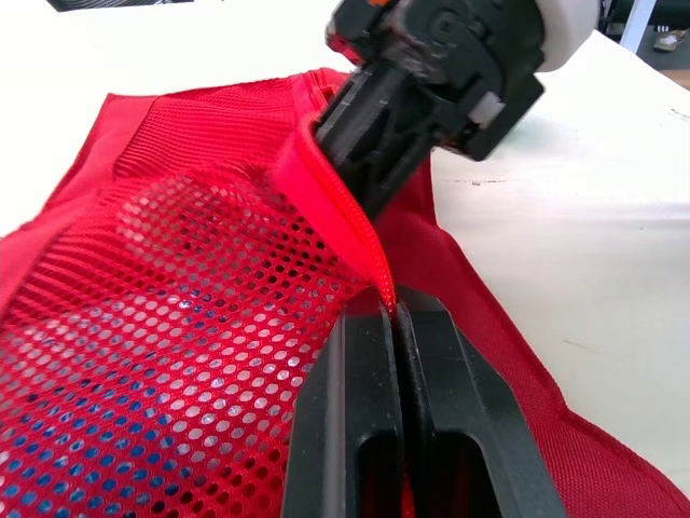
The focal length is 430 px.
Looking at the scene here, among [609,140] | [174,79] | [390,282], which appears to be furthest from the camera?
[174,79]

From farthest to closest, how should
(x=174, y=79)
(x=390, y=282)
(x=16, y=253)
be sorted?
1. (x=174, y=79)
2. (x=16, y=253)
3. (x=390, y=282)

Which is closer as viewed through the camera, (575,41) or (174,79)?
(575,41)

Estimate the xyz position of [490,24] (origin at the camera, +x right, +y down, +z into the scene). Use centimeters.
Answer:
(3.8, -6.3, 11.3)

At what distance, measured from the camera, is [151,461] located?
0.092 meters

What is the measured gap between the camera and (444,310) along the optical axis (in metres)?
0.077

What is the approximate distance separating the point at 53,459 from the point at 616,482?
0.130 metres

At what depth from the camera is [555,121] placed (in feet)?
0.874

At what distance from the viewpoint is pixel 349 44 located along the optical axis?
0.118 meters

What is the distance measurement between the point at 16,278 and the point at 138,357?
61 millimetres

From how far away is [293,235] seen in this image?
144 mm

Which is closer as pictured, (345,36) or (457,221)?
(345,36)

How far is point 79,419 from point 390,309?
0.079 metres

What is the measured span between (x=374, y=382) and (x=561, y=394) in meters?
0.092

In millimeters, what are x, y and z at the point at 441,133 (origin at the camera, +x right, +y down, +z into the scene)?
(27, -37, 125)

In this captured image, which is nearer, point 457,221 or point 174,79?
point 457,221

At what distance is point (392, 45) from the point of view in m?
0.114

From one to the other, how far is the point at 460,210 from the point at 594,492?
0.427 feet

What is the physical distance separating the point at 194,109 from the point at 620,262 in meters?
0.233

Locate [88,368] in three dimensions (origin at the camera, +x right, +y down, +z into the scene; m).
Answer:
(-0.069, 0.029, 0.112)

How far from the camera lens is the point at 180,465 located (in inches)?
3.62

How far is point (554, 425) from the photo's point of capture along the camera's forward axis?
0.383 ft

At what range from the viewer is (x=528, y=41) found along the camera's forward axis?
0.391 ft
